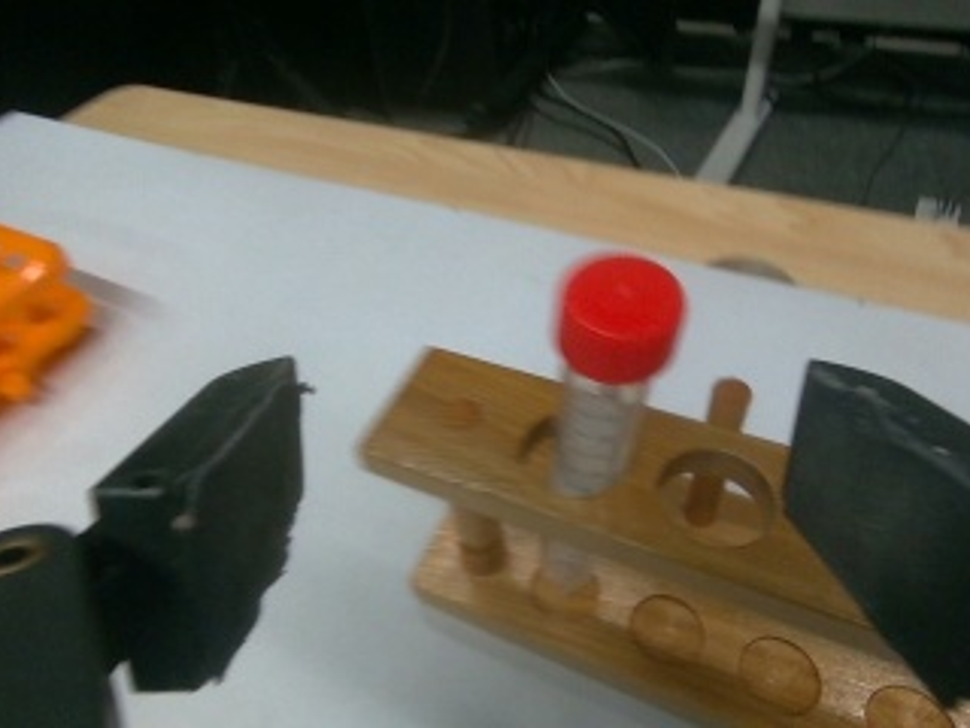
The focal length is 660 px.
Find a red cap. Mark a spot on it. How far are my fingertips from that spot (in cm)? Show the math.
Where the fingertips would meet: at (529, 413), depth ≈ 11.2 cm
Red cap: at (622, 295), depth ≈ 10.6 cm
Ahead = object depth - fingertip depth = 10.6 - 11.2 = -0.6 cm
Right of the fingertips ≈ 1.5 cm
Down from the fingertips ≈ -1.9 cm
Straight-line distance = √(ahead² + right² + down²) = √((-0.6)² + 1.5² + (-1.9)²) = 2.5 cm
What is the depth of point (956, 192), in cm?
129.0
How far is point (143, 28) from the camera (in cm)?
127.8
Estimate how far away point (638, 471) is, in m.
0.14
